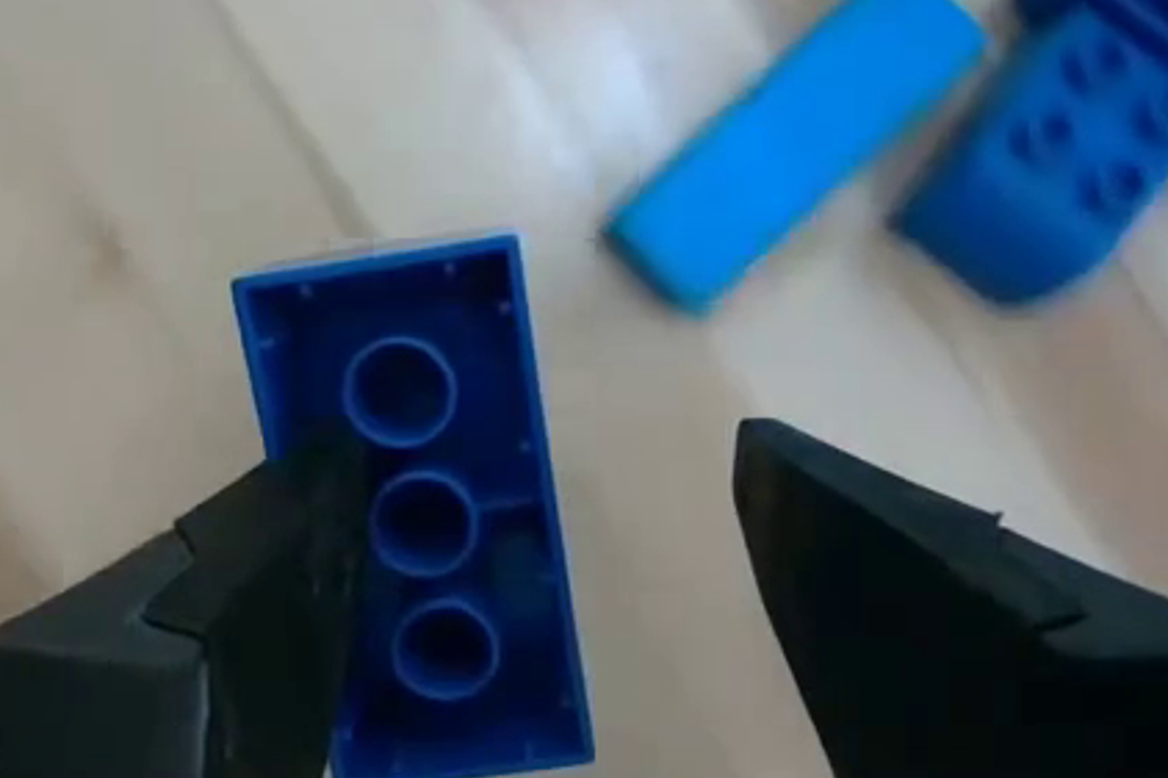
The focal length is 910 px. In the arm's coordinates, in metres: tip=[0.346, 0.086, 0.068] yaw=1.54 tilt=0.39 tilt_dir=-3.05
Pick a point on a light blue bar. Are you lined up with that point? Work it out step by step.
Light blue bar: pixel (792, 134)
Spot straight below the gripper: (561, 445)
Gap right in the image ≈ 0.045 m
Gap up in the image ≈ 0.050 m
Image right, in the arm's axes = (cos(yaw), sin(yaw)) = (cos(1.54), sin(1.54)) = (0.031, 1.000)
Image up, in the arm's axes = (-sin(yaw), cos(yaw)) = (-1.000, 0.031)
Move = gap right × image right + gap up × image up = 0.045 × (0.031, 1.000) + 0.050 × (-1.000, 0.031) = (-0.049, 0.047) m
Goal = tip + move = (0.346, 0.086) + (-0.049, 0.047) = (0.297, 0.133) m
Distance to move = √((-0.049)² + 0.047²) = 0.068 m
Lined up (within 0.02 m)? 0.068 ≥ 0.02, so no
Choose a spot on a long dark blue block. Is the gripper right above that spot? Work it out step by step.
Long dark blue block: pixel (416, 521)
Spot straight below the gripper: (561, 445)
Gap right in the image ≈ -0.018 m
Gap up in the image ≈ -0.010 m
Image right, in the arm's axes = (cos(yaw), sin(yaw)) = (cos(1.54), sin(1.54)) = (0.031, 1.000)
Image up, in the arm's axes = (-sin(yaw), cos(yaw)) = (-1.000, 0.031)
Move = gap right × image right + gap up × image up = -0.018 × (0.031, 1.000) + (-0.010) × (-1.000, 0.031) = (0.009, -0.018) m
Goal = tip + move = (0.346, 0.086) + (0.009, -0.018) = (0.355, 0.068) m
Distance to move = √(0.009² + (-0.018)²) = 0.02012 m
Lined up (within 0.02 m)? 0.02012 ≥ 0.02, so no
